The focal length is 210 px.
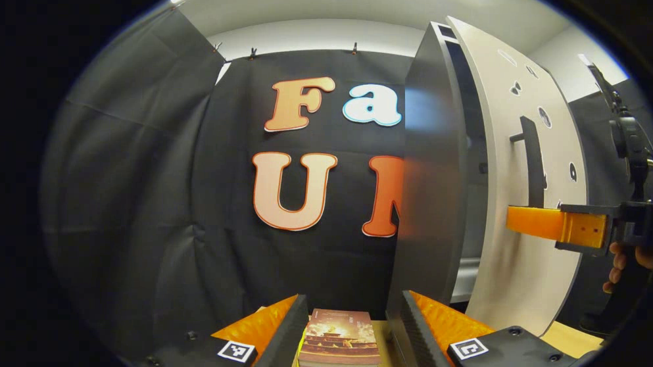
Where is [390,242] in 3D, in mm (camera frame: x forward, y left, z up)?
(668, -219, -228)

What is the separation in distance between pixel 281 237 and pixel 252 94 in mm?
733

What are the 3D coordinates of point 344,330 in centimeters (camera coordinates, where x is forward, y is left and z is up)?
(38.2, -3.2, -39.2)

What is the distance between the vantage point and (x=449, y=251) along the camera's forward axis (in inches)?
9.24

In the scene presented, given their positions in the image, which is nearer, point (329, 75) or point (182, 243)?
point (182, 243)

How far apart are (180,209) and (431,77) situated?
3.026 ft

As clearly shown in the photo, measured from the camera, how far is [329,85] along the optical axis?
2.711ft

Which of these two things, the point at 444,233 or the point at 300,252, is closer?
the point at 444,233

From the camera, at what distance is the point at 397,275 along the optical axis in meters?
0.49

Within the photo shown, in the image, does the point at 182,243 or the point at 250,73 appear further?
the point at 250,73

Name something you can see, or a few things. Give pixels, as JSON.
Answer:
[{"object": "pale cabinet door", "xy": [517, 271]}]

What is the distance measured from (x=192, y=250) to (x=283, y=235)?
15.45 inches

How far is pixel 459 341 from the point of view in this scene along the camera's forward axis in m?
0.06

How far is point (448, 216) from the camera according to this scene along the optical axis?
0.849ft

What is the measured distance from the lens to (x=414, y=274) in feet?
1.18

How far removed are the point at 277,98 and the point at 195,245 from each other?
767mm

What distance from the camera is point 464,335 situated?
6.0 cm

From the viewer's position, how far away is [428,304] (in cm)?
10.4
